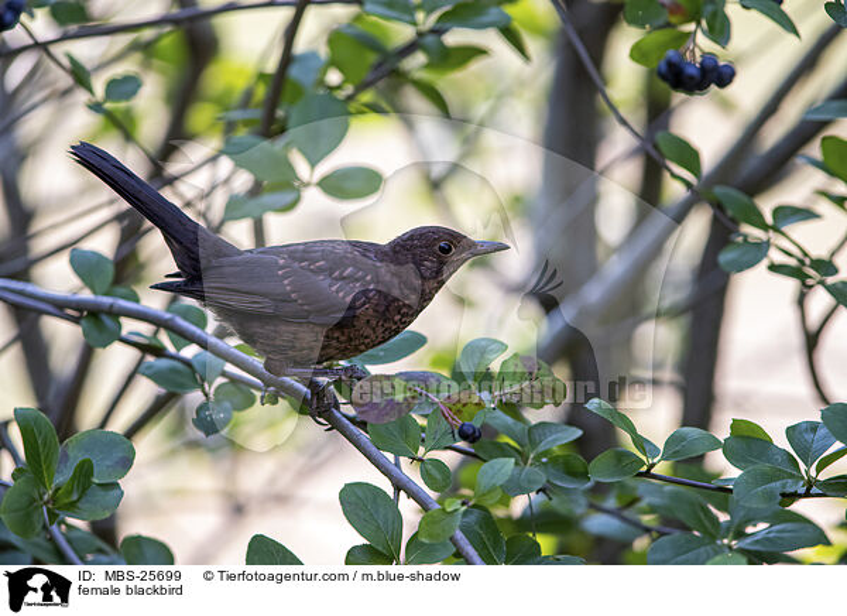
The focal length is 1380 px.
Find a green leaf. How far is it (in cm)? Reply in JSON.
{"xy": [784, 539], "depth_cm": 69.8}
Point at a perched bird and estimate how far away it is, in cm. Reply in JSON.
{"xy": [299, 279], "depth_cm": 71.2}
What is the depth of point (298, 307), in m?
0.71
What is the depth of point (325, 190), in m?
0.77
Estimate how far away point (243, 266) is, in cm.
71.6
